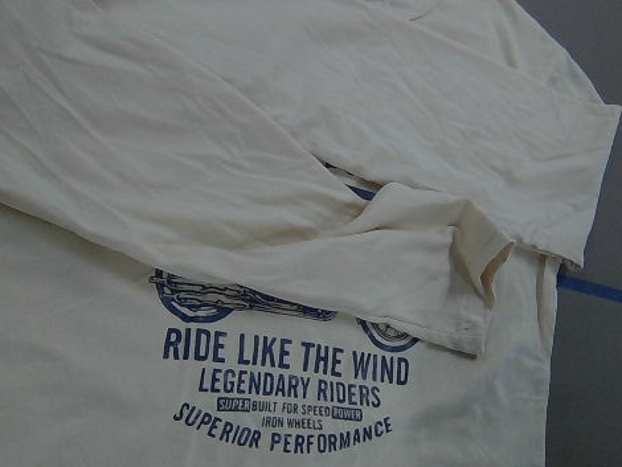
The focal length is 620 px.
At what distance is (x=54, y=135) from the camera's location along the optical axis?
12.54 inches

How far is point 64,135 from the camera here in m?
0.320

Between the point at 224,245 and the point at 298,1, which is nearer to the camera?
the point at 224,245

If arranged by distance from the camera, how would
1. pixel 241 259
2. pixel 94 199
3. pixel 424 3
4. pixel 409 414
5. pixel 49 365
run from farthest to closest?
pixel 424 3 → pixel 409 414 → pixel 241 259 → pixel 94 199 → pixel 49 365

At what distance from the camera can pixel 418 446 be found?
371 millimetres

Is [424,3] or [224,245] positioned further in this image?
[424,3]

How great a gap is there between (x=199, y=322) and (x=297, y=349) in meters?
0.061

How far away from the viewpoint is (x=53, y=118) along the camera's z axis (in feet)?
1.050

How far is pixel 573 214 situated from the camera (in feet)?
1.531

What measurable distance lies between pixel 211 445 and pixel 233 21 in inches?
9.69

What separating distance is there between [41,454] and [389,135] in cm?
27.7

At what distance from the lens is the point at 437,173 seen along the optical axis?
1.393 feet

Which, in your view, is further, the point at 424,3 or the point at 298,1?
the point at 424,3

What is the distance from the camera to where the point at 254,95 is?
1.230ft

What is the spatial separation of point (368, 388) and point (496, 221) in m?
0.156

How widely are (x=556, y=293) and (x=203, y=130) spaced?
276 mm

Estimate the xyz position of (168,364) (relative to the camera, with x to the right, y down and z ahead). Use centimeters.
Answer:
(-7.4, 6.8, 31.7)

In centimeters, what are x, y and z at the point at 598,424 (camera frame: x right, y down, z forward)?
(21.3, 14.1, 44.4)

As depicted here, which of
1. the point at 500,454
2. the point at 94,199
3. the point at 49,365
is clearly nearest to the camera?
the point at 49,365

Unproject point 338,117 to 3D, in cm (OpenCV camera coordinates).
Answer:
(1.7, -7.4, 39.8)

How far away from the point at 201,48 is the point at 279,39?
52 millimetres

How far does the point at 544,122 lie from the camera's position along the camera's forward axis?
48.1cm

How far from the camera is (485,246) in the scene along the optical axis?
399 millimetres
